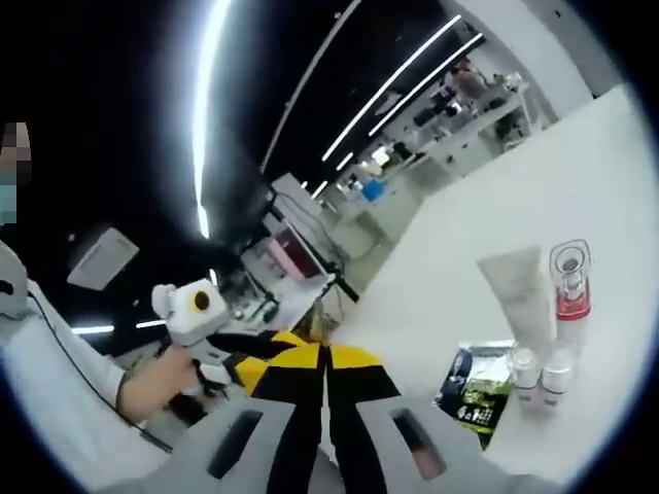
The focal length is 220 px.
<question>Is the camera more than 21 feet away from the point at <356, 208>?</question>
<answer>nope</answer>
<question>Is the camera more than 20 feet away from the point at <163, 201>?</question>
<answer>nope</answer>
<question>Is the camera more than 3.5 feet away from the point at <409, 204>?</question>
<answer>yep</answer>
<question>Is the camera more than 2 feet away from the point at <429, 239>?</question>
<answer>yep</answer>
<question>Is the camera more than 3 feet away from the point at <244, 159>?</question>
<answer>nope</answer>
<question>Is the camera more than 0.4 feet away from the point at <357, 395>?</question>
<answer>nope</answer>
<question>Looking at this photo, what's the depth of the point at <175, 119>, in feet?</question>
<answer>5.2</answer>
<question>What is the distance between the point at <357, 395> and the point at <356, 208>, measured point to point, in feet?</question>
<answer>11.3</answer>
